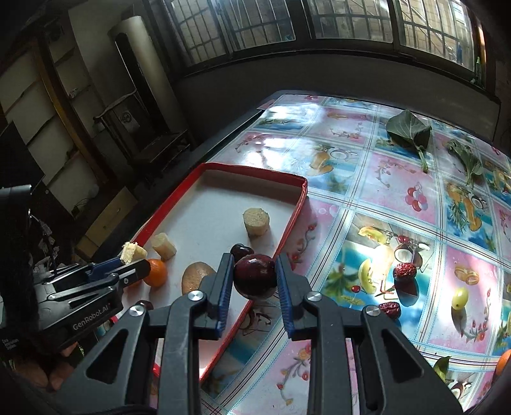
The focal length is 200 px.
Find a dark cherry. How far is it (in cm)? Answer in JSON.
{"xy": [255, 276], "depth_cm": 10.7}
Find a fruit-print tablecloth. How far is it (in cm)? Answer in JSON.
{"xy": [367, 179], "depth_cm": 26.0}
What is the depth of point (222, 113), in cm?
161.2
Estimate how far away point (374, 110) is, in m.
0.373
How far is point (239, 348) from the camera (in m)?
0.162
